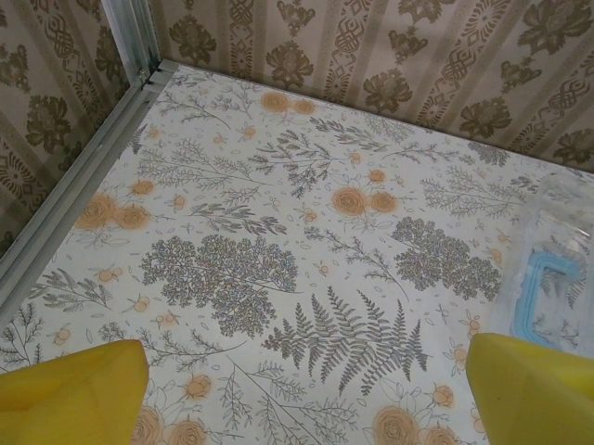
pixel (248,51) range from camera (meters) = 0.50
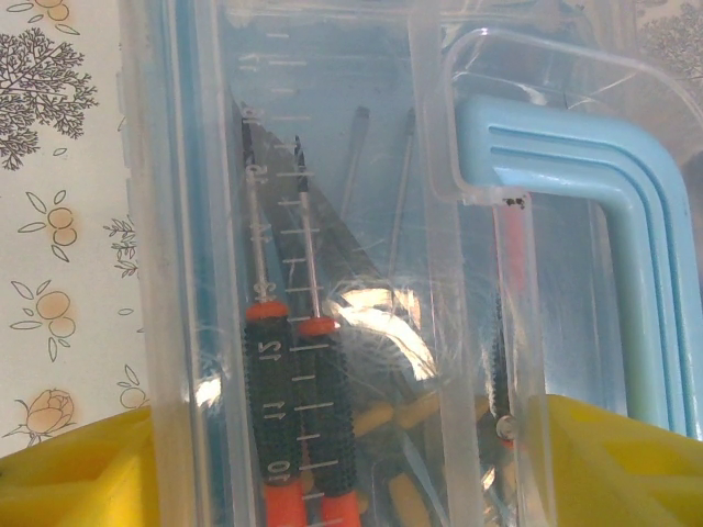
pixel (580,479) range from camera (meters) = 0.07
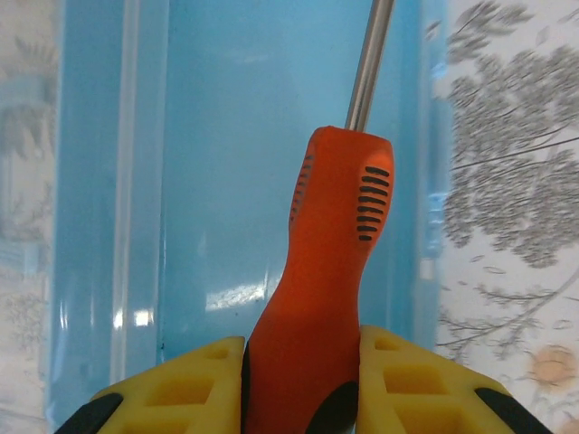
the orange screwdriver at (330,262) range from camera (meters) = 0.08
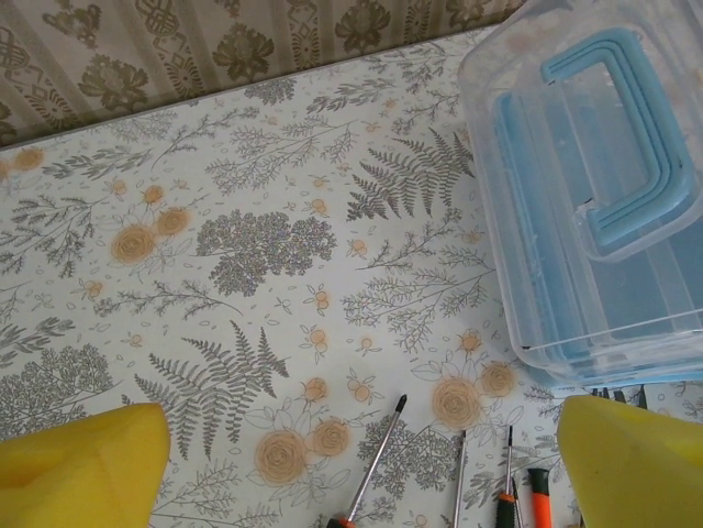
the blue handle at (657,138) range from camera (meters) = 0.25
